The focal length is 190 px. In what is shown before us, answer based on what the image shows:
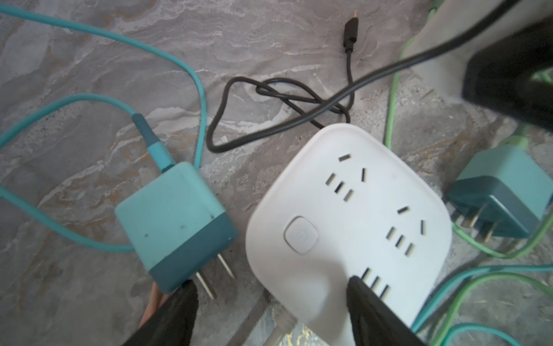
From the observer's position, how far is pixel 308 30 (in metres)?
0.15

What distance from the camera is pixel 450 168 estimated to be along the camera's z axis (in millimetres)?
148

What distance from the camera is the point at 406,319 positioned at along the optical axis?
0.10 m

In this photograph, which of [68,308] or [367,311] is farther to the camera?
[68,308]

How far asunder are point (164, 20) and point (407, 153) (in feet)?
0.66

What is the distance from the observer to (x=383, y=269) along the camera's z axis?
0.329 feet

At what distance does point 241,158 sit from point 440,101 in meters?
0.17

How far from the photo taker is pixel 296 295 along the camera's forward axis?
94mm

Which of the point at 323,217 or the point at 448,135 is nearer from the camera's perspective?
the point at 323,217

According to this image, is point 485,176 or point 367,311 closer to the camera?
point 367,311

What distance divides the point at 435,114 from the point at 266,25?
5.82 inches

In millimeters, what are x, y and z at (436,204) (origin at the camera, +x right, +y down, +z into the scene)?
(93, 15, 110)

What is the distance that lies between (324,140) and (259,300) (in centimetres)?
9.8

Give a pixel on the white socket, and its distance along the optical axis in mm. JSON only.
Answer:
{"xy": [344, 216], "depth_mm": 102}

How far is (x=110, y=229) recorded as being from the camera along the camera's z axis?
0.384 feet

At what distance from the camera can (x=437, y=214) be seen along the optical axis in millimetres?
109

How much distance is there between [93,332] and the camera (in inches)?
4.27

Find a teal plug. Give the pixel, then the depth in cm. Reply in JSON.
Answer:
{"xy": [173, 225], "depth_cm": 8.9}

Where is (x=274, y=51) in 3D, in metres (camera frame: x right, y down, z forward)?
(0.002, -0.088, 0.146)
